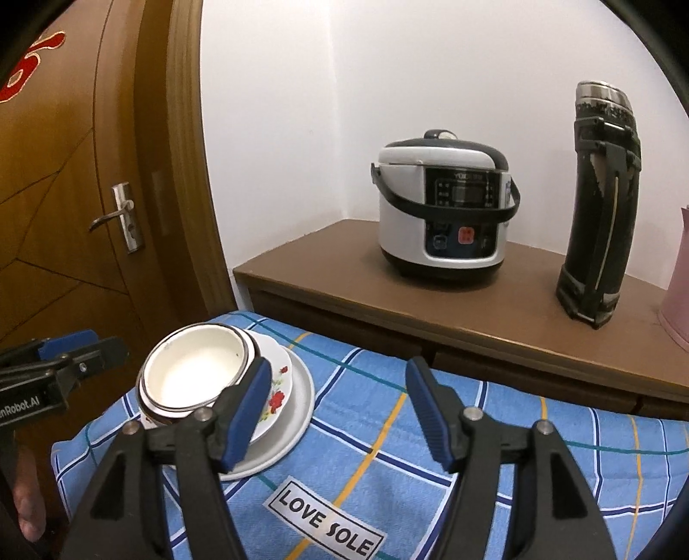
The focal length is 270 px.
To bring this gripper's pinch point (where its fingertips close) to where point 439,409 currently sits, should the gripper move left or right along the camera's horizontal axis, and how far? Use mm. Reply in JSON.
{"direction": "right", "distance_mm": 34}

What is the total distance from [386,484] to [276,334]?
25.2 centimetres

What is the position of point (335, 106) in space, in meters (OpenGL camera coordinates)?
(-0.002, 0.525, -0.602)

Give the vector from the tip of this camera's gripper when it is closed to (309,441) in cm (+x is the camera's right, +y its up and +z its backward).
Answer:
(-2.6, -10.1, -9.0)

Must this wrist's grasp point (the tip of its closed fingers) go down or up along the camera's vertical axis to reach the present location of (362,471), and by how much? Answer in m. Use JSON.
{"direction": "down", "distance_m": 0.114}

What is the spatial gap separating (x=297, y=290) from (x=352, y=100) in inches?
22.25

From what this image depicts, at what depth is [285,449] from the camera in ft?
0.669

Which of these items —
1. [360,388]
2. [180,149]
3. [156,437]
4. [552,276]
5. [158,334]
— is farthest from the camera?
[158,334]

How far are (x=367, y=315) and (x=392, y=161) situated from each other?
21.2 cm

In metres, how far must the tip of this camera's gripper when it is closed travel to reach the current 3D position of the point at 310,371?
0.182

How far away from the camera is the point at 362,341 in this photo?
0.367 m

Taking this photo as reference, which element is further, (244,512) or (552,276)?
(552,276)

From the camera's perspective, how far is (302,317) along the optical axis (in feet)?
1.394

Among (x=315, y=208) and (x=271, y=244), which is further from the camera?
(x=315, y=208)

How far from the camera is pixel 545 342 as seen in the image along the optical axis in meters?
0.231

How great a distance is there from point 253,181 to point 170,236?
19.5cm

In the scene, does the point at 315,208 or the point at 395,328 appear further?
the point at 315,208

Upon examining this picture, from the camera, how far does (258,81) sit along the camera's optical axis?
389 mm

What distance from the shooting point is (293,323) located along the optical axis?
446mm

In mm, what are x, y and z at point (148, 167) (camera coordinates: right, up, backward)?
(-374, 253, -381)

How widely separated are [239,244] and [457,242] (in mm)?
387

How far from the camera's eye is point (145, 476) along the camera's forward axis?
45 millimetres

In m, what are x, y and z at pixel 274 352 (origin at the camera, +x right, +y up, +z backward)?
(-0.068, -0.064, -0.282)

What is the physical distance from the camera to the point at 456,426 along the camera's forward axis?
6.9cm

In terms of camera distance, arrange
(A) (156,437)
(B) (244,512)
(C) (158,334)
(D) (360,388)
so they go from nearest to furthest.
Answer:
(A) (156,437) < (B) (244,512) < (D) (360,388) < (C) (158,334)

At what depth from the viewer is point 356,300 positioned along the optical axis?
35.2 centimetres

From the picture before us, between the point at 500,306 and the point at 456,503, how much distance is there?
33.0 centimetres
